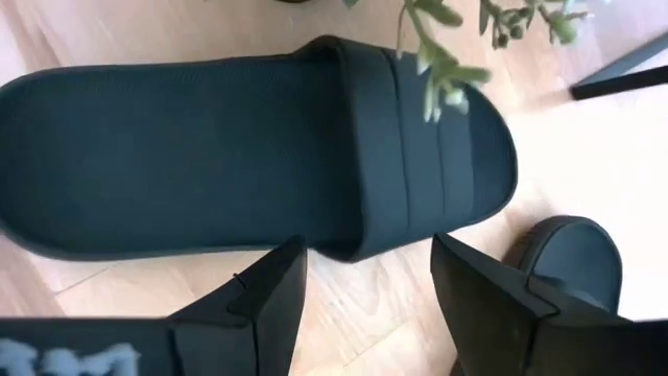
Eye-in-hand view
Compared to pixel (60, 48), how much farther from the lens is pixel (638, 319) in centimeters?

14.6 cm.

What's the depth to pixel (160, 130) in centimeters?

15.1 cm.

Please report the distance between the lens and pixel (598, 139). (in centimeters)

27.7 cm.

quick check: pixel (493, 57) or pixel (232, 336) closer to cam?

Pixel (232, 336).

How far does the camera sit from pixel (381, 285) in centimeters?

20.9 cm.

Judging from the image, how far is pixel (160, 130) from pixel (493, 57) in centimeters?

22.1 cm.

